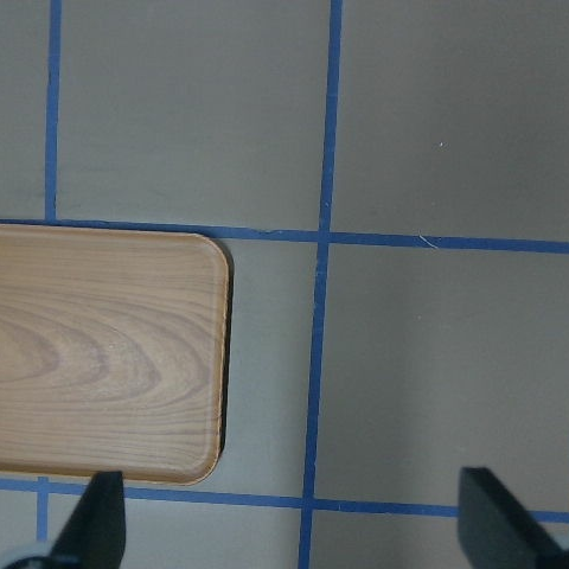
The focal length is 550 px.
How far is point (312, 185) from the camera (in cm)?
48.4
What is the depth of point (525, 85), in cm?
47.3
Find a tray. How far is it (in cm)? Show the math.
Location: (52, 351)
Opposite edges: (45, 473), (59, 228)
Size in the image = √((59 - 45)² + (473 - 228)²) = 245 px
Physical size ≈ 22.5 cm
Depth = focal length × physical size / size in the image = 550 × 22.5 / 245 = 50.5 cm
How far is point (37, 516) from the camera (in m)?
0.510
